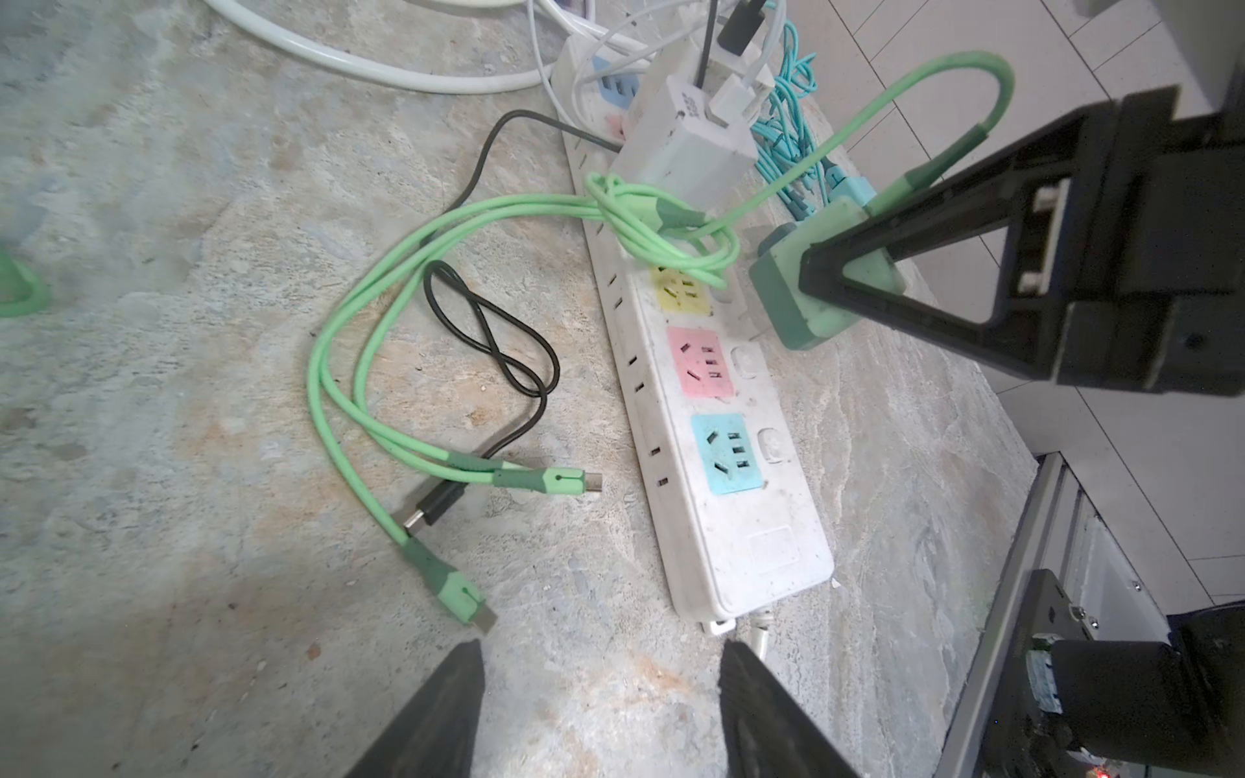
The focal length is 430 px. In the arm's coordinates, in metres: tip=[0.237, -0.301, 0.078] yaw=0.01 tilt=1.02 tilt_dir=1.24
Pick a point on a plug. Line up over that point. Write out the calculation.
Plug: pixel (786, 304)
Going straight down, the gripper lands at: (498, 661)
Offset right in the picture ≈ 0.087 m
Offset up in the picture ≈ 0.123 m
Picture right, in the arm's axes = (cos(yaw), sin(yaw)) = (cos(0.01), sin(0.01)) = (1.000, 0.010)
Picture up, in the arm's axes = (-sin(yaw), cos(yaw)) = (-0.010, 1.000)
Move = offset right * picture right + offset up * picture up = 0.087 * (1.000, 0.010) + 0.123 * (-0.010, 1.000) = (0.086, 0.124) m
Target = tip + move = (0.237, -0.301) + (0.086, 0.124) = (0.323, -0.177) m
Distance to move = sqrt(0.086^2 + 0.124^2) = 0.151 m
Lined up before moving (within 0.02 m)? 0.151 >= 0.02, so no
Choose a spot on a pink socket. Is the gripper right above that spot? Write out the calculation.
Pink socket: pixel (701, 361)
Going straight down, the gripper lands at: (498, 661)
Offset right in the picture ≈ 0.077 m
Offset up in the picture ≈ 0.118 m
Picture right, in the arm's axes = (cos(yaw), sin(yaw)) = (cos(0.01), sin(0.01)) = (1.000, 0.010)
Picture up, in the arm's axes = (-sin(yaw), cos(yaw)) = (-0.010, 1.000)
Move = offset right * picture right + offset up * picture up = 0.077 * (1.000, 0.010) + 0.118 * (-0.010, 1.000) = (0.076, 0.119) m
Target = tip + move = (0.237, -0.301) + (0.076, 0.119) = (0.313, -0.182) m
Distance to move = sqrt(0.076^2 + 0.119^2) = 0.141 m
Lined up (within 0.02 m)? 0.141 >= 0.02, so no
